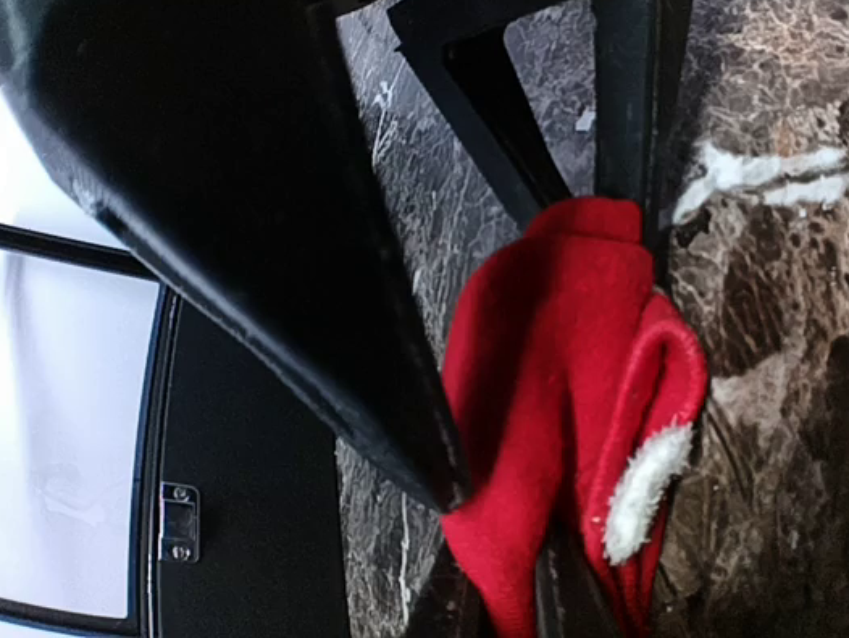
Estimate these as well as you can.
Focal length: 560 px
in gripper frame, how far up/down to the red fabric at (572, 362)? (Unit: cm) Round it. 4 centimetres up
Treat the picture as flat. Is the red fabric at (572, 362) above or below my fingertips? above
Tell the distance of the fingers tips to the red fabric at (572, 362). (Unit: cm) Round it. 4 centimetres
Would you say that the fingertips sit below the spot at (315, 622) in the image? no
